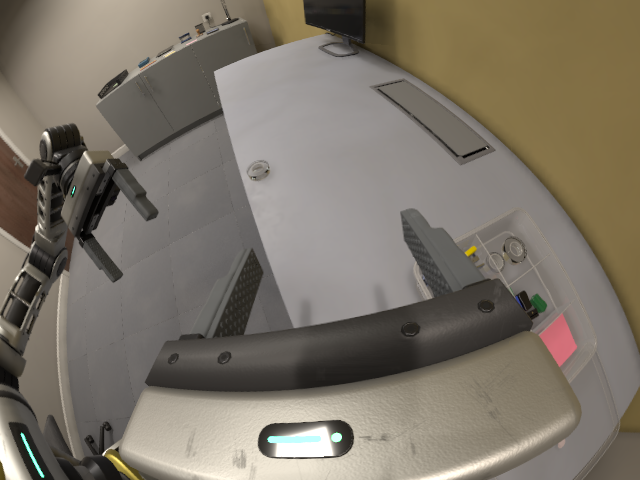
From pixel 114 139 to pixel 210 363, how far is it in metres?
3.301

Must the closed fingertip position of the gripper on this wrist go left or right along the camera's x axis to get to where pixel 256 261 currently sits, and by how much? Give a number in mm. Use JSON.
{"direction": "left", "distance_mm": 44}

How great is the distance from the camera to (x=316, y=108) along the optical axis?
2.123ft

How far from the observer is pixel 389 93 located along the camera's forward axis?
0.641 m

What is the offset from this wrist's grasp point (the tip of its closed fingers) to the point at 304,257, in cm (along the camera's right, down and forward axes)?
(-3.1, 2.8, 28.1)

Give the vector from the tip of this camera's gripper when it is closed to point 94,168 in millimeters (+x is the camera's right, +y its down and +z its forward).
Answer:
(-267, -85, 51)

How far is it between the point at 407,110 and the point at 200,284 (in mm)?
1285

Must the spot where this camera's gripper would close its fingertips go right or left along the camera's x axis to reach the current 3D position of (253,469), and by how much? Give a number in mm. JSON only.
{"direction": "left", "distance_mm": 17}

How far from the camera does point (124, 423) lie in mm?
911

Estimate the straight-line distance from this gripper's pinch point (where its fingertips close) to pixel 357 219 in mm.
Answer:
310

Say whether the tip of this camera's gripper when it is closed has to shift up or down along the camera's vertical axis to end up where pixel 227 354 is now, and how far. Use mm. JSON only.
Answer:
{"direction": "down", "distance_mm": 30}

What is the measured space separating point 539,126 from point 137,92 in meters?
2.556

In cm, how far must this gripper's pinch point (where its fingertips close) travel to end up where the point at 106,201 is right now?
31.6

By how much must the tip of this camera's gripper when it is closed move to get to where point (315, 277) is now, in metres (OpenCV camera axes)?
(-0.012, 0.060, 0.260)

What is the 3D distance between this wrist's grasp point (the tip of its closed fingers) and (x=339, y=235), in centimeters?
29.2

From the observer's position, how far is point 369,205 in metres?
0.464

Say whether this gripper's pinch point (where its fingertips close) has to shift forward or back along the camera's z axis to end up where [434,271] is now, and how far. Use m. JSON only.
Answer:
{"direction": "back", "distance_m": 0.058}

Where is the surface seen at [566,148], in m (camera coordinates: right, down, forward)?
(0.513, -0.191, 0.323)

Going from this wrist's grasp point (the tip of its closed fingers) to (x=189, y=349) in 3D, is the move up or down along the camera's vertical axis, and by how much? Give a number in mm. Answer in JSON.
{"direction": "down", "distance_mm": 33}

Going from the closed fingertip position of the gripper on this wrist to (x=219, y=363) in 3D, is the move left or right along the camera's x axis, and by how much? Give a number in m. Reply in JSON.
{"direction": "left", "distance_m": 0.033}
